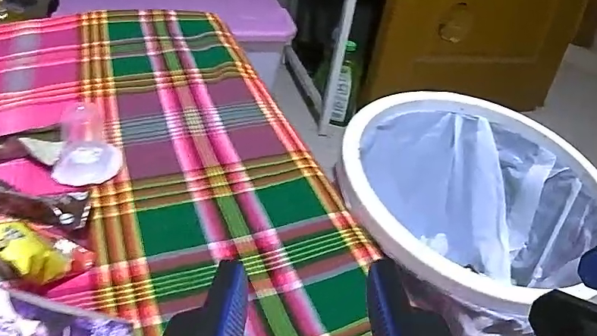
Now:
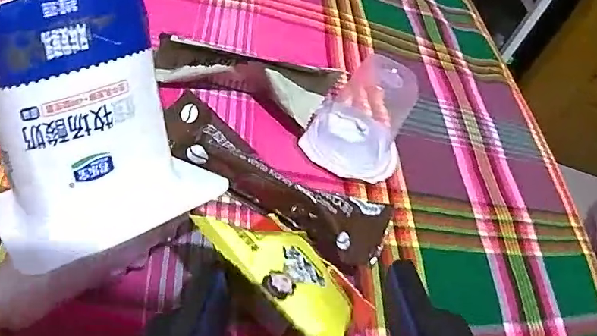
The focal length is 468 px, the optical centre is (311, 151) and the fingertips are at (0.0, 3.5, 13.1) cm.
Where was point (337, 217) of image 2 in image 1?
[58, 206]
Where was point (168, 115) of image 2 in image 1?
out of view
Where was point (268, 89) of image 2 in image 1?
[27, 150]
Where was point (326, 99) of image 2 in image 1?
[69, 143]
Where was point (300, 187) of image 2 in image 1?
[41, 198]
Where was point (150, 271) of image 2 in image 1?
out of view
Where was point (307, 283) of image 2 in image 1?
[14, 240]
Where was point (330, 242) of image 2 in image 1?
[59, 221]
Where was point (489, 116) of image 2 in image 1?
[214, 107]
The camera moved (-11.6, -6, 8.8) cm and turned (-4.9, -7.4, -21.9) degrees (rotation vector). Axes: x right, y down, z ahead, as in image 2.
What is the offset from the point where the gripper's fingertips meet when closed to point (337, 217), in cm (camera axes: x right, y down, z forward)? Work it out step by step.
In image 1: (58, 206)
Lens distortion: too large to triangulate
Depth ≈ 15.9 cm
Right of the camera = (x - centre x) × depth / focal length = (337 - 311) × 15.9 / 468 = 0.9 cm
Down from the camera = (y - centre y) × depth / focal length = (217 - 151) × 15.9 / 468 = 2.2 cm
Offset = (right, down, depth) - fingertips = (0.9, 2.2, 15.9) - (0.0, 3.5, 13.1) = (0.9, -1.3, 2.8) cm
Between the fingers? no
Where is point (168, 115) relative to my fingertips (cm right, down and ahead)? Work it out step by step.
In image 1: out of view, so can't triangulate
Depth ≈ 16.3 cm
Right of the camera ≈ -5.2 cm
Down from the camera ≈ -1.3 cm
Offset = (right, down, depth) - fingertips = (-5.2, -1.3, 16.3) - (0.0, 3.5, 13.1) = (-5.2, -4.8, 3.2) cm
Between the fingers? no
